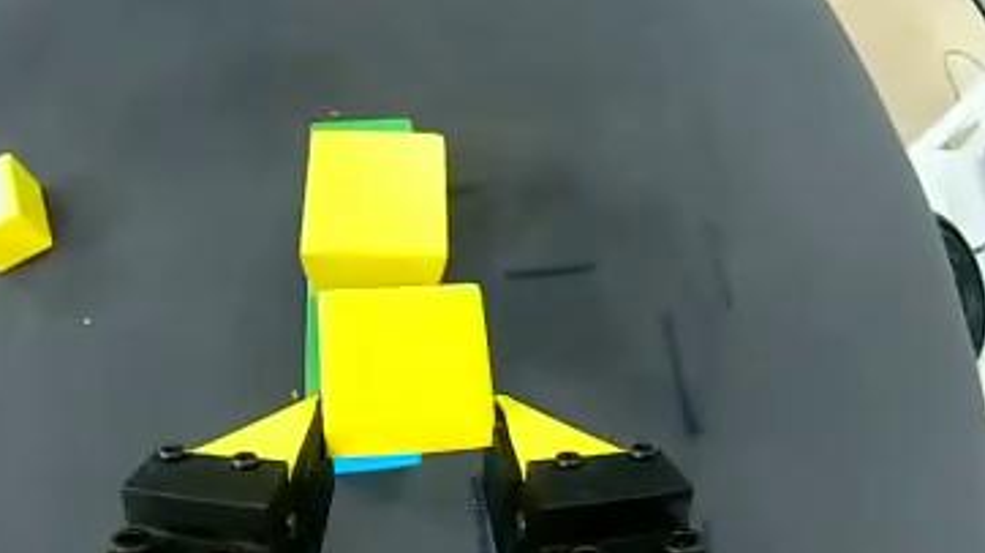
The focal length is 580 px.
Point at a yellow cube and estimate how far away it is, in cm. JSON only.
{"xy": [406, 390], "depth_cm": 9.8}
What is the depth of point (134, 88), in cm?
23.3
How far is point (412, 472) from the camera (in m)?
0.17
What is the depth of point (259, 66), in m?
0.24
